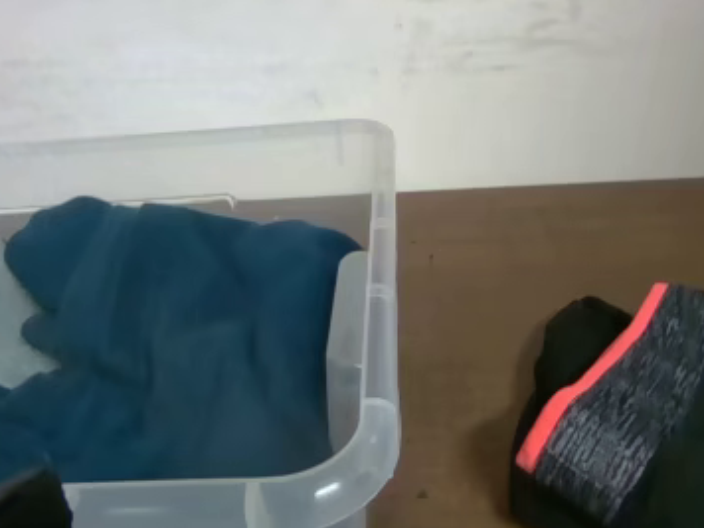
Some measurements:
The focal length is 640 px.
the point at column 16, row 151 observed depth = 408 mm.
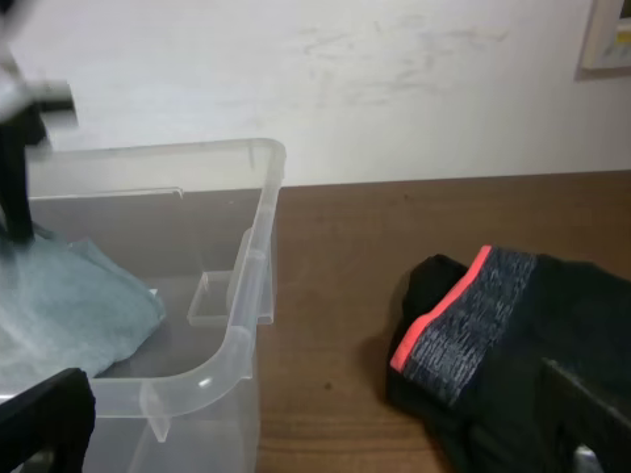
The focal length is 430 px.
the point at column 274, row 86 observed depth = 564 mm.
